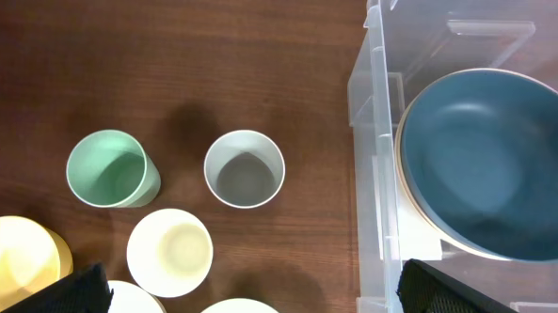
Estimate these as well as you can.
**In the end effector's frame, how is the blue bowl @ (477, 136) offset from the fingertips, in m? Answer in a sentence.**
The TCP reaches the blue bowl @ (477, 136) after a tool-frame translation of 0.258 m right, 0.049 m down and 0.265 m forward.

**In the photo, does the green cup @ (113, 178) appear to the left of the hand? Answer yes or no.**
Yes.

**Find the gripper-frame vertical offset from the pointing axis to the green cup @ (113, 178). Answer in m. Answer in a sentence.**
The up/down offset of the green cup @ (113, 178) from the tool axis, in the tool frame, is 0.096 m down.

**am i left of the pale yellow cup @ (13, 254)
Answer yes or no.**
No.

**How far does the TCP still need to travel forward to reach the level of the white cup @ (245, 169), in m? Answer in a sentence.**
Measured along the approach axis, the fingertips are short of the white cup @ (245, 169) by 0.266 m.

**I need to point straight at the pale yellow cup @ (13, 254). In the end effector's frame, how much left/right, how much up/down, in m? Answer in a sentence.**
To center the pale yellow cup @ (13, 254) on the tool axis, the gripper moves 0.279 m left and 0.167 m down.

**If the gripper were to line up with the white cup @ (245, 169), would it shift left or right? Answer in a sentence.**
For alignment with the white cup @ (245, 169), the direction of travel is left.

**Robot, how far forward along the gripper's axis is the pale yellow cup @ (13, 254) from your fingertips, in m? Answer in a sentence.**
The forward distance from the fingertips along the tool axis to the pale yellow cup @ (13, 254) is 0.197 m.

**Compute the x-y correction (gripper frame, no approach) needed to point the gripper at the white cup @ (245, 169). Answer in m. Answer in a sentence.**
To line the gripper up with the white cup @ (245, 169) in its own frame, it should move 0.015 m left and 0.093 m down.

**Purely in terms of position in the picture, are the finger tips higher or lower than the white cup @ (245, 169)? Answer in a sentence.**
The finger tips are lower in the picture.

